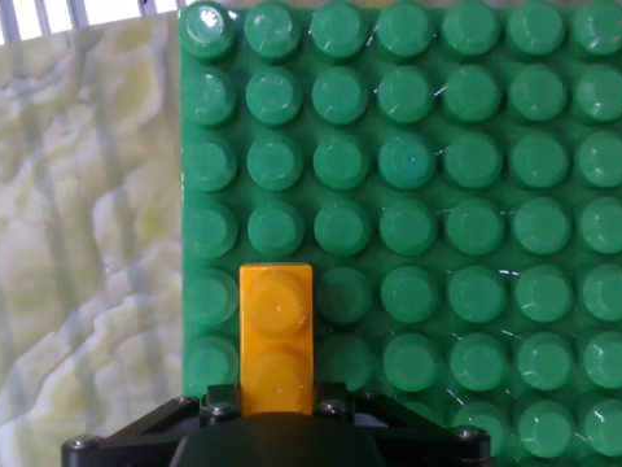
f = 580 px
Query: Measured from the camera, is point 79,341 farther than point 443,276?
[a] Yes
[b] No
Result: [a]
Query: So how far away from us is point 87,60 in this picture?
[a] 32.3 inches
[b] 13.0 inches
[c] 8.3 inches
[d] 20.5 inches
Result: [b]
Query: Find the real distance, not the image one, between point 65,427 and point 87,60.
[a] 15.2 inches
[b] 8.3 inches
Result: [b]
